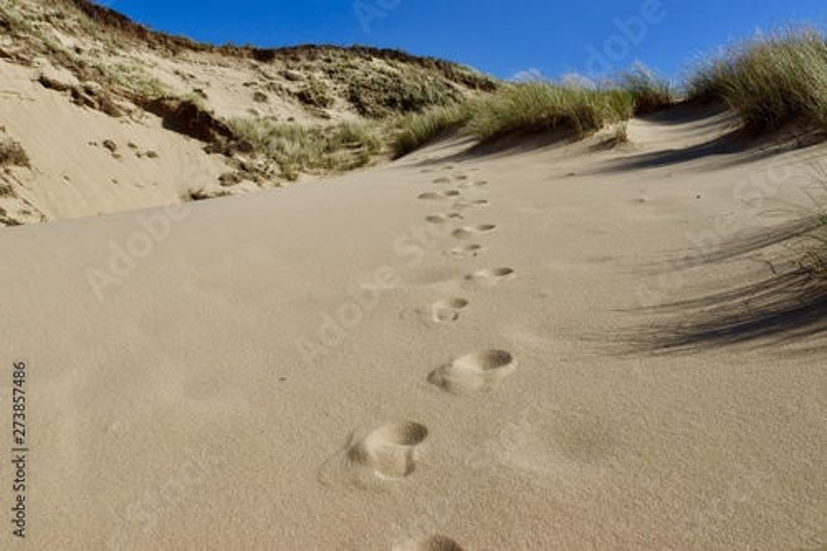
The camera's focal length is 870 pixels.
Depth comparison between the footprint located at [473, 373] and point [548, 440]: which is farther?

the footprint located at [473, 373]

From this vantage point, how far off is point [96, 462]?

~9.8ft

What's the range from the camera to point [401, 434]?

~10.1ft

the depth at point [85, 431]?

~10.4ft

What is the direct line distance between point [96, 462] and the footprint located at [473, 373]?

~4.7ft

